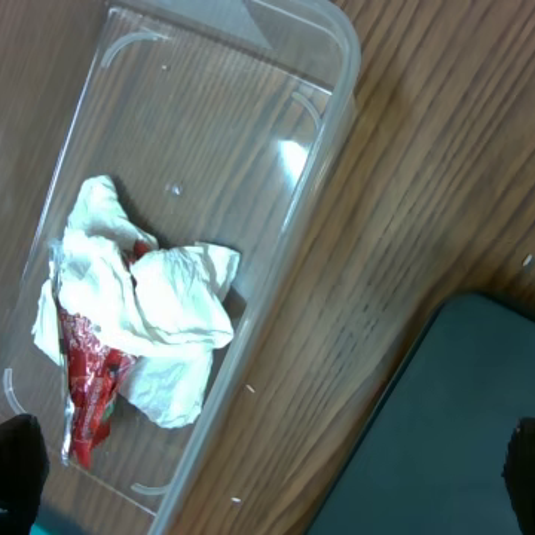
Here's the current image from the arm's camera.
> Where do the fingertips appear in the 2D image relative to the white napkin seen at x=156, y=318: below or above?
Below
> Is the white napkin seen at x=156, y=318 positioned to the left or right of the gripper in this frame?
Left
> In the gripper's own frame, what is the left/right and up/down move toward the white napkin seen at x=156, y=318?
6.4 centimeters left, 6.3 centimeters down
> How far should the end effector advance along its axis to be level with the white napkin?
15.3 centimeters
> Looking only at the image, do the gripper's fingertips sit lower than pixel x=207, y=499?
No
